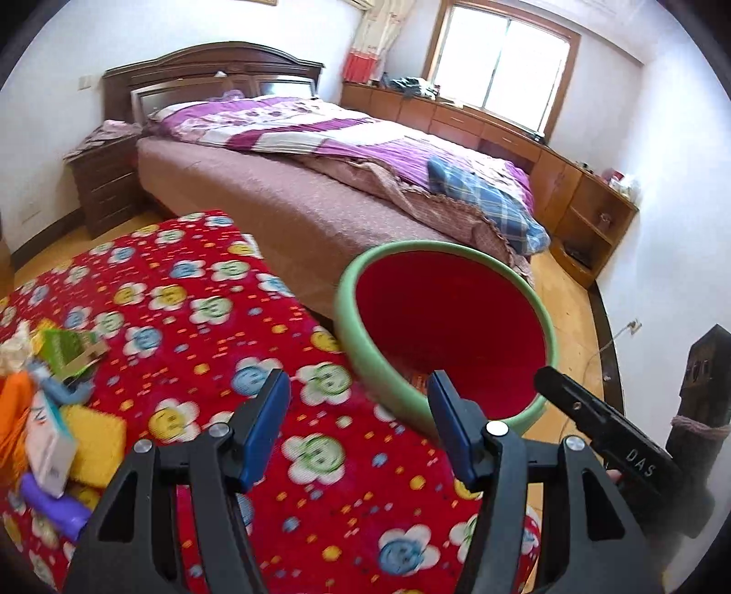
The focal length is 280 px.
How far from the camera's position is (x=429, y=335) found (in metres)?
0.421

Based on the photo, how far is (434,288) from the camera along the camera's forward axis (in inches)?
14.60

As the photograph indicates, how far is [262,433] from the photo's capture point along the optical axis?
0.078 meters

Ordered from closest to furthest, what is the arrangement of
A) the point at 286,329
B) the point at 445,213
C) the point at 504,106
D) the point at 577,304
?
the point at 286,329 → the point at 445,213 → the point at 577,304 → the point at 504,106

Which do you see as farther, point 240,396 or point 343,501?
point 240,396

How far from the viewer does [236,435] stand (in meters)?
0.071

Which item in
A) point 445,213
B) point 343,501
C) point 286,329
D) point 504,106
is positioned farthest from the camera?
point 504,106

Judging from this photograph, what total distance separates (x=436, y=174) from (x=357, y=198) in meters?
0.217

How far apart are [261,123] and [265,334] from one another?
1473 mm

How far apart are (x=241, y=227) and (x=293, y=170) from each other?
24.8 centimetres

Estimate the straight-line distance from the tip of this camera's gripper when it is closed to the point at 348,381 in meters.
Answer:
0.078

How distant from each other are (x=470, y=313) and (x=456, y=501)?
26.9 centimetres

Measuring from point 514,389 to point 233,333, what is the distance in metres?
0.303

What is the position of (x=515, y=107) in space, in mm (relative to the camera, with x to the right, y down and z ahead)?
(1687, -2153, 2196)

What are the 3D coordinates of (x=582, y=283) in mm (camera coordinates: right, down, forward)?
(1730, -144, 1708)

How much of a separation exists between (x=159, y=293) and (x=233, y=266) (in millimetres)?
86

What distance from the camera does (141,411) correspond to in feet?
0.484

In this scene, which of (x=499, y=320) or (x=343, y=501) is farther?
(x=499, y=320)

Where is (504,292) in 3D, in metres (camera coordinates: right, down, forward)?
(0.184, -0.013, 0.331)

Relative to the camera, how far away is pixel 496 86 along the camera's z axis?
2167 mm

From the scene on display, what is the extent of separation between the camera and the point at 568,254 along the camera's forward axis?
1849 mm

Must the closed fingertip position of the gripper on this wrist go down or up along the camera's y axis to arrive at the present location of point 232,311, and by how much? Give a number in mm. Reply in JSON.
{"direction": "up", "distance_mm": 27}

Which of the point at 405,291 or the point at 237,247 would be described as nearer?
the point at 237,247

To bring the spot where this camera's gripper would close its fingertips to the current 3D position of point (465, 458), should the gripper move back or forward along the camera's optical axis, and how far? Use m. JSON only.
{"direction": "back", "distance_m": 0.062}

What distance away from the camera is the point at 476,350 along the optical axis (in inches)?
15.00

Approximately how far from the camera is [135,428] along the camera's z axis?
0.136 m

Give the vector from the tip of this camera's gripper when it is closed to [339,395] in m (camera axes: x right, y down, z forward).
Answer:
(-0.016, 0.033, 0.064)
